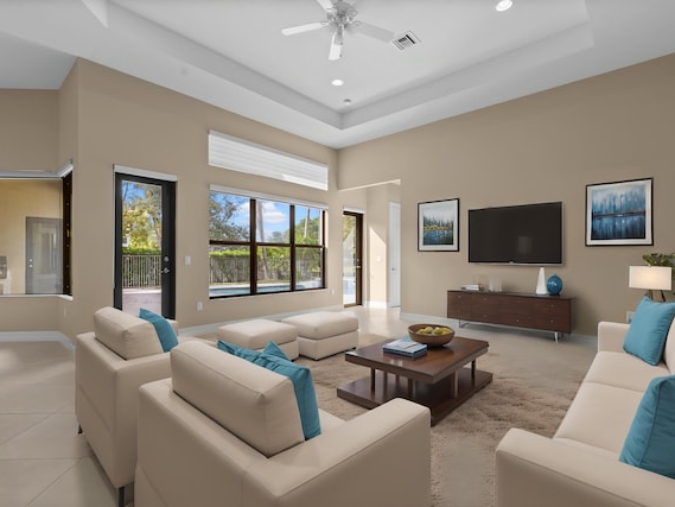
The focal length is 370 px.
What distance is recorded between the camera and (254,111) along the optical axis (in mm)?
5710

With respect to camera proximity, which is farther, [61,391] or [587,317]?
[587,317]

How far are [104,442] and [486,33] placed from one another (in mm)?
5154

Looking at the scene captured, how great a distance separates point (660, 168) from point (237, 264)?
5.74 metres

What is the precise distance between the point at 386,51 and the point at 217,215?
10.9 ft

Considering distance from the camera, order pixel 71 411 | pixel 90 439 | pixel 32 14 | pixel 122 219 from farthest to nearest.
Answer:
pixel 122 219, pixel 32 14, pixel 71 411, pixel 90 439

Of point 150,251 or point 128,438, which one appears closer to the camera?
point 128,438

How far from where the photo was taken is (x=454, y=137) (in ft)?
19.7

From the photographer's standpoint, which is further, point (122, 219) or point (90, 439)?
point (122, 219)

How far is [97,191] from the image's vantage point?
170 inches

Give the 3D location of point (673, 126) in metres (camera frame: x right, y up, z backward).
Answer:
(3.82, 1.45, -4.28)

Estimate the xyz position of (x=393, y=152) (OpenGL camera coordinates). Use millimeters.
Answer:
(1018, 1859, -6790)

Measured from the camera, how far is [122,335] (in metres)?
1.91

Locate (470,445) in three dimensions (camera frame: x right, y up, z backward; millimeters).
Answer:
(809, -1175, -2266)

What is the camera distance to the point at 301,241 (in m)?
7.08

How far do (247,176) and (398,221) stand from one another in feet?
13.2

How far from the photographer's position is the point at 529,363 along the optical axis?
3914 mm

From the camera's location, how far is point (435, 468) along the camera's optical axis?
2.03 m

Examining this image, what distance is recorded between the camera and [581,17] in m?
4.00

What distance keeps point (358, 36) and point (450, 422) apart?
13.5 feet

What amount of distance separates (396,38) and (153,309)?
15.3 feet

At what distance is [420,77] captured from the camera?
17.4 ft

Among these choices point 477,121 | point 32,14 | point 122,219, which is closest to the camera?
point 32,14
